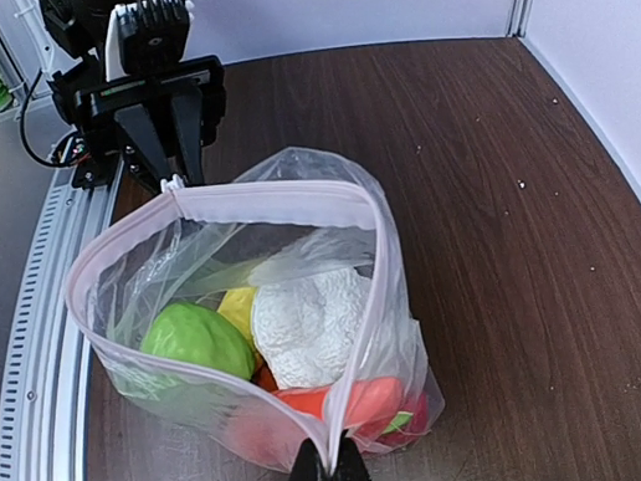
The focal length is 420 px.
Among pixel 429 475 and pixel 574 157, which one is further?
pixel 574 157

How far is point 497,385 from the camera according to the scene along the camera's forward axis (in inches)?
13.98

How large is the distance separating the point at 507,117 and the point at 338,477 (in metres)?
0.597

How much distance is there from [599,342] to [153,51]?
1.517 feet

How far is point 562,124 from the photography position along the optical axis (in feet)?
1.789

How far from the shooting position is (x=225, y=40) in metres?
0.688

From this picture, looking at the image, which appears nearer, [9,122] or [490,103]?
[490,103]

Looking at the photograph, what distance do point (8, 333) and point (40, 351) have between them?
67 millimetres

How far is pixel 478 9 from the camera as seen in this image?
690mm

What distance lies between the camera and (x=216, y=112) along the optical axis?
290mm

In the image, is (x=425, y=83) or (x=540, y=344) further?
(x=425, y=83)

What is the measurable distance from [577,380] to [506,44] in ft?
2.006

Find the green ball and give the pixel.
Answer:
(198,341)

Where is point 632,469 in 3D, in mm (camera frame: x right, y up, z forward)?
(299, -222, 286)

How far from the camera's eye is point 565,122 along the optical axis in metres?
0.548

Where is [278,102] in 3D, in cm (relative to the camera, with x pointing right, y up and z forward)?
(-6.3, 20.5, 60.5)

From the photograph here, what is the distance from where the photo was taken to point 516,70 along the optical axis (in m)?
0.627

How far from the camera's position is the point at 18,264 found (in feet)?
1.561
